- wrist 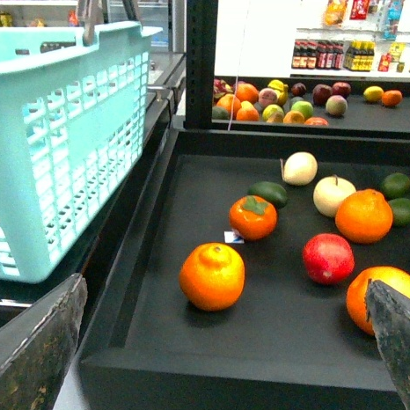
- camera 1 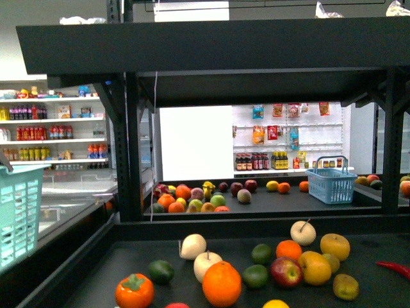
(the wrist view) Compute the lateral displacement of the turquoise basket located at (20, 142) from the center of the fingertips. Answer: 12.7 cm to the left
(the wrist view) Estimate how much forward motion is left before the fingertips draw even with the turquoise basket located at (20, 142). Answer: roughly 15.4 cm
